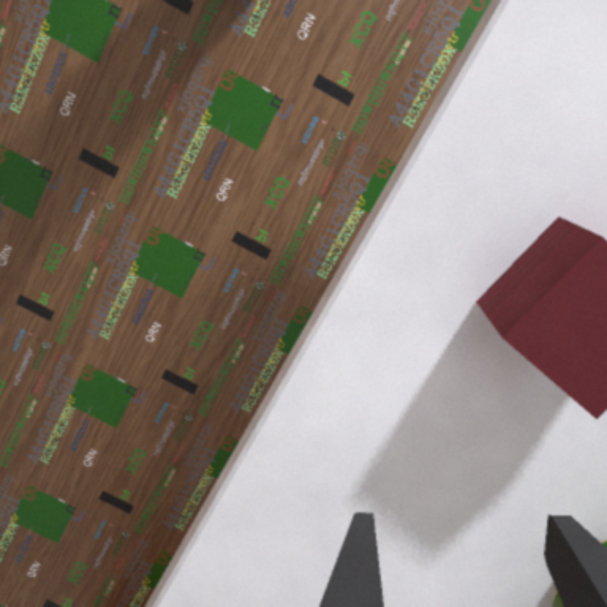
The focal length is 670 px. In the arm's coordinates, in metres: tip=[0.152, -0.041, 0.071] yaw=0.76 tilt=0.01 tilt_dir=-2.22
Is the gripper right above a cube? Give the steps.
Cube: pixel (584, 315)
Going straight down, the gripper lands at: (397, 315)
Offset right in the image ≈ 0.052 m
Offset up in the image ≈ 0.013 m
Image right, in the arm's axes = (cos(yaw), sin(yaw)) = (cos(0.76), sin(0.76)) = (0.725, 0.689)
Image up, in the arm's axes = (-sin(yaw), cos(yaw)) = (-0.689, 0.725)
Move = offset right × image right + offset up × image up = 0.052 × (0.725, 0.689) + 0.013 × (-0.689, 0.725) = (0.029, 0.045) m
New position = tip + move = (0.152, -0.041) + (0.029, 0.045) = (0.181, 0.004) m
Length of the move = √(0.029² + 0.045²) = 0.054 m
Lined up (within 0.02 m)? 0.054 ≥ 0.02, so no
